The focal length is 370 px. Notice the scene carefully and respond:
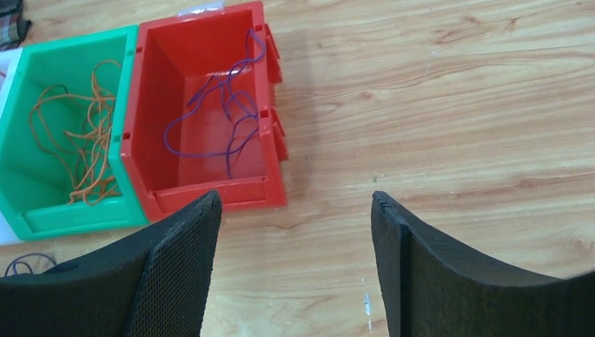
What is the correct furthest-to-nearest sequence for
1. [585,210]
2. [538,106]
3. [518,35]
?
[518,35] > [538,106] > [585,210]

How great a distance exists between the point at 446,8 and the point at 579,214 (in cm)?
24.1

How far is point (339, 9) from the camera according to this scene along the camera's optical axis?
16.28 inches

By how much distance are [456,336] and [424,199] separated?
10.31 inches

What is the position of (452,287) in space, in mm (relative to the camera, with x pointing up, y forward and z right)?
(-21, 66, 27)

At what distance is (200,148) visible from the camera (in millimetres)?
375

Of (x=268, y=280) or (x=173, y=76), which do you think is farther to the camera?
(x=173, y=76)

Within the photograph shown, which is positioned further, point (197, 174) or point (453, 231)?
point (197, 174)

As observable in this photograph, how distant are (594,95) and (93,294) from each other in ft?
1.322

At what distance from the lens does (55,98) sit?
38.0 cm

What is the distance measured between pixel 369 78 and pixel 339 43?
5.7cm

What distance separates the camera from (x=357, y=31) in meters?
0.397

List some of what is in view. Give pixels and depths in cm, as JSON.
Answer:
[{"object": "red bin", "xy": [242, 185], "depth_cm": 30.4}]

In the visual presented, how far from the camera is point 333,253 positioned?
313mm

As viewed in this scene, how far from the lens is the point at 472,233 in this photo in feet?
0.973

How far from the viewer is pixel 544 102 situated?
12.83 inches

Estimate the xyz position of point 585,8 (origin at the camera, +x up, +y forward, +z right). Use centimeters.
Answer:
(16.1, 35.4, 29.0)

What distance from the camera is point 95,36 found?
1.167 ft
